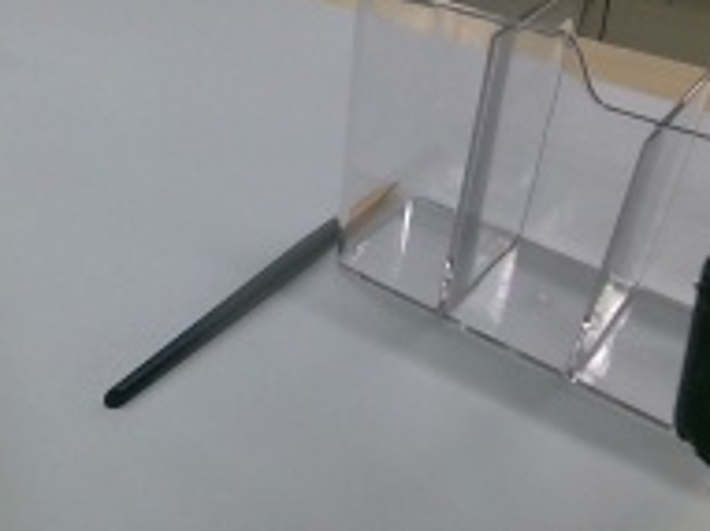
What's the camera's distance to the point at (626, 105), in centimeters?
The point at (626, 105) sits about 25.9 cm away.
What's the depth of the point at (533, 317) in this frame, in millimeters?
Roughly 247 mm.
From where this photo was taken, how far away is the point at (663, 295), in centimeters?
I'd say 21.8 cm.
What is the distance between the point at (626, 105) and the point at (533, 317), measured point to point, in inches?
Approximately 2.8 in.
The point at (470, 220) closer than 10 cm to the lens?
no
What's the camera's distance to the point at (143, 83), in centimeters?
Around 38.6 cm.
